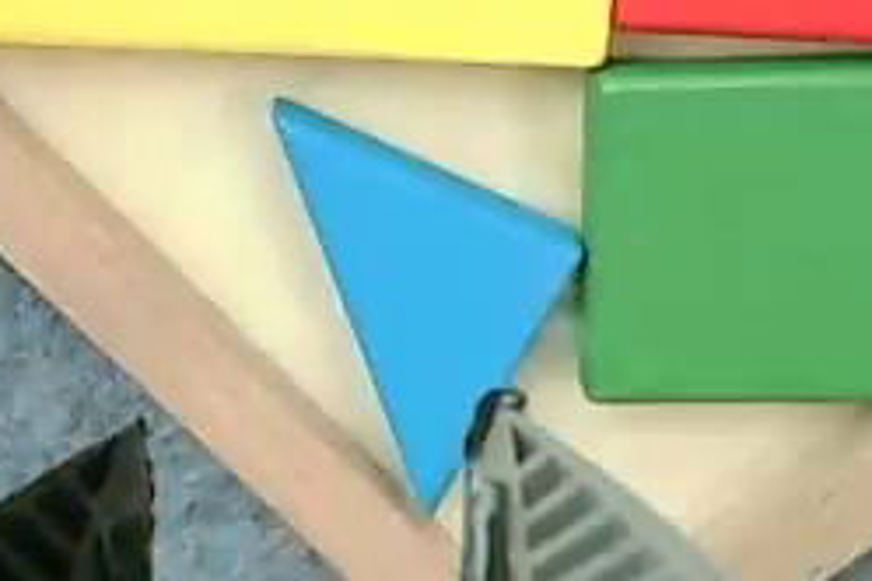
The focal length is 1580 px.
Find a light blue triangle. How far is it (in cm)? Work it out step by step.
Location: (421, 264)
Opposite edges: (346, 307), (561, 224)
Size in the image = √((561 − 346)² + (307 − 224)²) = 230 px
Physical size ≈ 2.3 cm
Depth = focal length × physical size ÷ size in the image = 1580 × 2.3 ÷ 230 = 15.8 cm
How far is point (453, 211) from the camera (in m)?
0.159
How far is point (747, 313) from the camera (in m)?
0.158
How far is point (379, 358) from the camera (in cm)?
16.5
